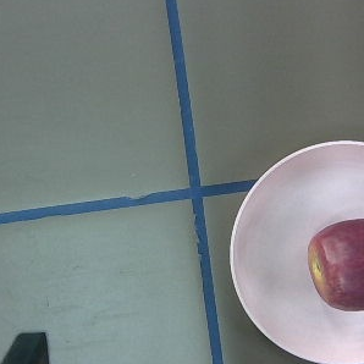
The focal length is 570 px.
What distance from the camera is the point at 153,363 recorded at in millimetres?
527

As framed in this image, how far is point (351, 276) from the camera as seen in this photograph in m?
0.443

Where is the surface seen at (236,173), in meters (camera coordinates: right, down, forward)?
(0.049, -0.007, 0.522)

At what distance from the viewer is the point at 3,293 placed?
20.76 inches

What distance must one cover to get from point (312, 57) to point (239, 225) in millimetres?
165

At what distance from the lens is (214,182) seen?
0.523 m

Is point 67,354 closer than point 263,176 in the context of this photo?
No

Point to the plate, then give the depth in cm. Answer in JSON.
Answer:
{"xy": [291, 307], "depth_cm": 51.5}

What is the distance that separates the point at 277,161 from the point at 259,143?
0.077 ft

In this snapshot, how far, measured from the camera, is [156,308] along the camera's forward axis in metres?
0.526

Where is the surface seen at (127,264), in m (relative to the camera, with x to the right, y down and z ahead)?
(-0.050, 0.076, 0.525)

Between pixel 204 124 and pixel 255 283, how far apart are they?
0.151m

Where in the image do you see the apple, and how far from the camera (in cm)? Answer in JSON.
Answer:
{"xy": [360, 265], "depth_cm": 44.2}

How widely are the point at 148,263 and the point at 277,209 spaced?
12.8 cm

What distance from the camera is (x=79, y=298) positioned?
52.7 cm

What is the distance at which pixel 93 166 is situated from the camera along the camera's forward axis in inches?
20.61

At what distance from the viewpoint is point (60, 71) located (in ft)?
1.712
